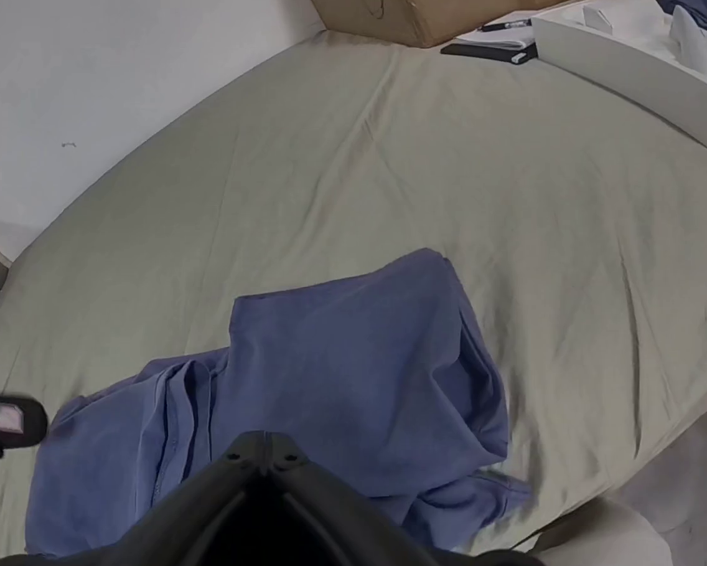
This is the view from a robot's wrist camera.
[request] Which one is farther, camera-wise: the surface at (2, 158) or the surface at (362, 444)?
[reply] surface at (2, 158)
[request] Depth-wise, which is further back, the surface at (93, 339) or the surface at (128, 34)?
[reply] surface at (128, 34)
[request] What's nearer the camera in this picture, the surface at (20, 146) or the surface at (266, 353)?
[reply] surface at (266, 353)
